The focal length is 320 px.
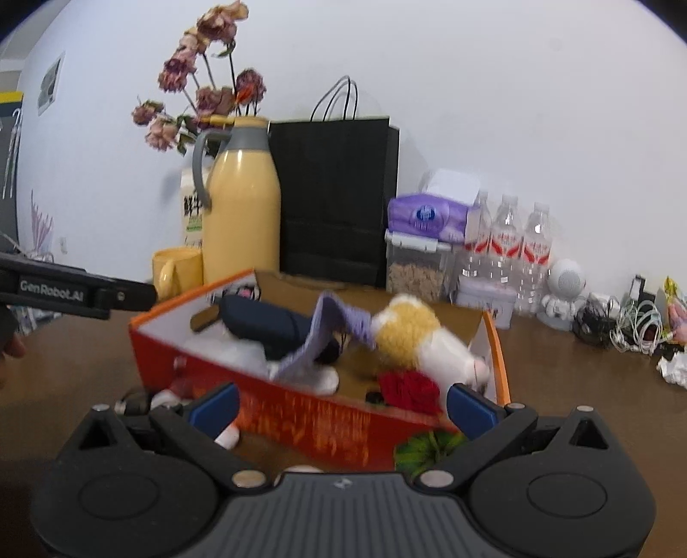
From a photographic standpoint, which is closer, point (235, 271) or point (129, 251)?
point (235, 271)

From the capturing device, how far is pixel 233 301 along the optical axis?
0.304m

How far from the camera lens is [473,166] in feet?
1.778

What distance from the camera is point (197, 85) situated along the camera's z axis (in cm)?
64.3

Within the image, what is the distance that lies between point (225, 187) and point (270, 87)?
1.229 feet

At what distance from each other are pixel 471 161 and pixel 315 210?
0.321 metres

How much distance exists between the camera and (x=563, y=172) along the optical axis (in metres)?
0.479

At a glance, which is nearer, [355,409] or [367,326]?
[355,409]

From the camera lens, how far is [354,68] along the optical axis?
541mm

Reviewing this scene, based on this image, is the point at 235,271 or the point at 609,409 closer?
the point at 609,409

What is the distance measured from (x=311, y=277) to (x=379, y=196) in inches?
7.96

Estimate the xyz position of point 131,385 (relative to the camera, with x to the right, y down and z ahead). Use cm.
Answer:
(-22.4, 7.9, 27.4)

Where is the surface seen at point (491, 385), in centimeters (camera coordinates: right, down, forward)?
(11.9, 6.1, 23.4)

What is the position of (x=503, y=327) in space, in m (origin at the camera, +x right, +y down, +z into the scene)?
(0.272, 0.030, 0.500)

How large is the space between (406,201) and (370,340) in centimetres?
32.1

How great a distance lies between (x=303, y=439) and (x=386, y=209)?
424 millimetres

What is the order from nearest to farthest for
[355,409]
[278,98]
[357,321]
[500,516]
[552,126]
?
[500,516] < [355,409] < [357,321] < [552,126] < [278,98]

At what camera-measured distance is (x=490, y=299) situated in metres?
0.491

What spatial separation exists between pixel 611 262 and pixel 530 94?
0.385m

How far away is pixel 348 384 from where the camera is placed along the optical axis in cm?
32.3

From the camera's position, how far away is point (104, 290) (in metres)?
0.119

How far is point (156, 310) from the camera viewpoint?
0.284 meters

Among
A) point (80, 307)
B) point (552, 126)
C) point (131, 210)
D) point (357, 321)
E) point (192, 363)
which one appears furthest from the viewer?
point (131, 210)
